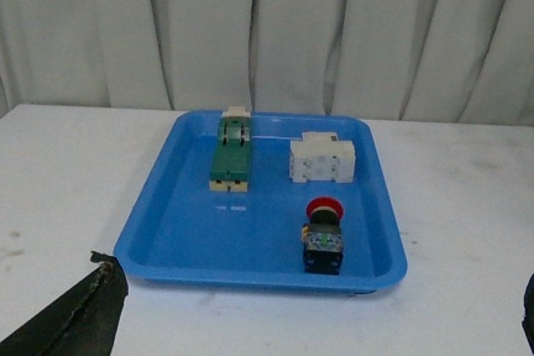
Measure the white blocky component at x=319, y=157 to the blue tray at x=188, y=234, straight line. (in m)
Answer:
~0.178 meters
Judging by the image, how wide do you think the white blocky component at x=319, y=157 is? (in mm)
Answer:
~78 millimeters
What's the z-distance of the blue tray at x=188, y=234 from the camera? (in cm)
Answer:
~51.2 centimeters
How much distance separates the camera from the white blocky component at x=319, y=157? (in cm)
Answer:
~58.2 centimeters
